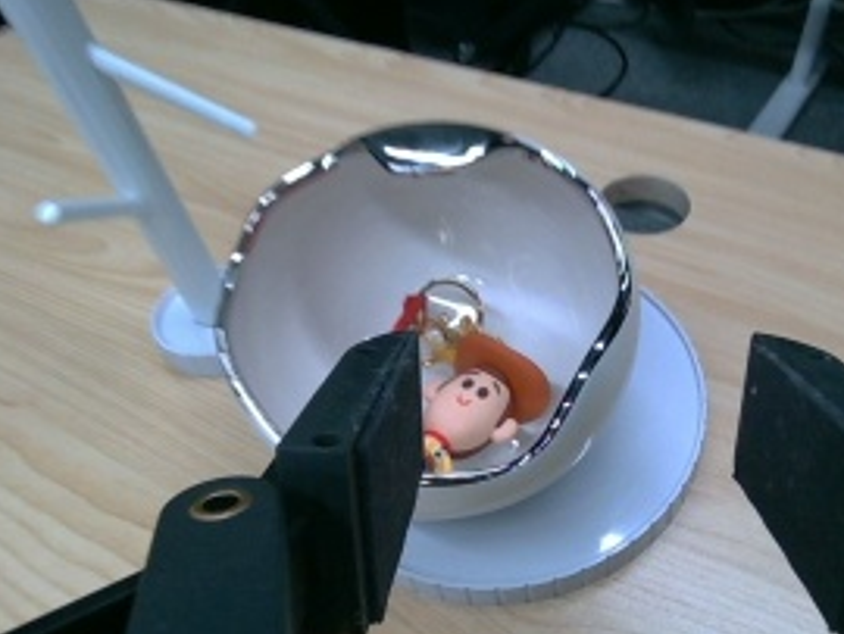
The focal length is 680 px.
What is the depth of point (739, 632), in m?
0.230
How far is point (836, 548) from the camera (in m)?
0.079
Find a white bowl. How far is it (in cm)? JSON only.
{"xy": [439, 198], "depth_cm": 26.5}
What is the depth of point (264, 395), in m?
0.212
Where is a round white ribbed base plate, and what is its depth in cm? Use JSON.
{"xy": [520, 554], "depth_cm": 23.7}
